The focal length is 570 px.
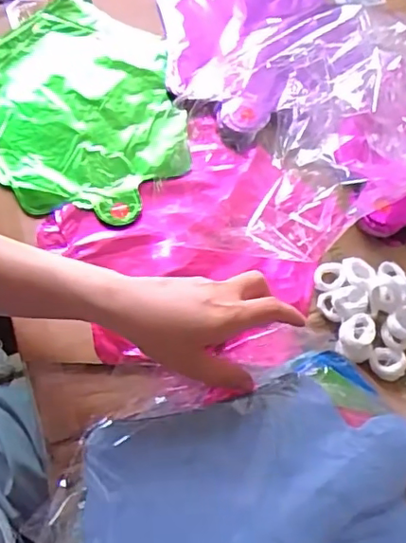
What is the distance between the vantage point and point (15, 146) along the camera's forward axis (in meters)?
0.55

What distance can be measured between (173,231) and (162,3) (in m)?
0.30

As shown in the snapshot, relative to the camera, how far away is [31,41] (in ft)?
1.98

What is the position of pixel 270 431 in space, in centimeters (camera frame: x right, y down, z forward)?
(4.6, 10.9, 40.1)

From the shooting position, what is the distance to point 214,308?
0.40 metres

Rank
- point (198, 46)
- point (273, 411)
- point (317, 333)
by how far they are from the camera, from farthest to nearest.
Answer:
point (198, 46) > point (317, 333) > point (273, 411)

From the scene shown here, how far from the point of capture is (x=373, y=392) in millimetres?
443

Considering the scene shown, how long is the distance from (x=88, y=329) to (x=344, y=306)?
213mm

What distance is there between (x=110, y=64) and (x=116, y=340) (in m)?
0.30

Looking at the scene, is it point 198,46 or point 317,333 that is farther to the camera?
point 198,46

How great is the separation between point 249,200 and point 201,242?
2.73 inches

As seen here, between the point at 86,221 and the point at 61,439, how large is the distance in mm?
189

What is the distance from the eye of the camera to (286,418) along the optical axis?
1.335 ft

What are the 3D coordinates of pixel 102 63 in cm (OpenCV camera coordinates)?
(-10.6, -22.1, 59.6)

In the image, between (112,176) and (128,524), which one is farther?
(112,176)

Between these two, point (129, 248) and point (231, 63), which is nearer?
point (129, 248)

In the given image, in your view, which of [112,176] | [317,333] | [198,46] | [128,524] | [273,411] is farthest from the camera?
[198,46]

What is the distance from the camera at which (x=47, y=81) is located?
0.58 meters

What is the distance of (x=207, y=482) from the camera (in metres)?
0.38

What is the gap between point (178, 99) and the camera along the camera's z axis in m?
0.58

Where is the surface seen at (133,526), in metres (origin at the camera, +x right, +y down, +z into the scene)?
(-0.044, 0.160, 0.366)

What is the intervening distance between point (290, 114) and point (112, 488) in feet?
1.22

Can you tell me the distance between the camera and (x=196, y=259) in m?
0.51
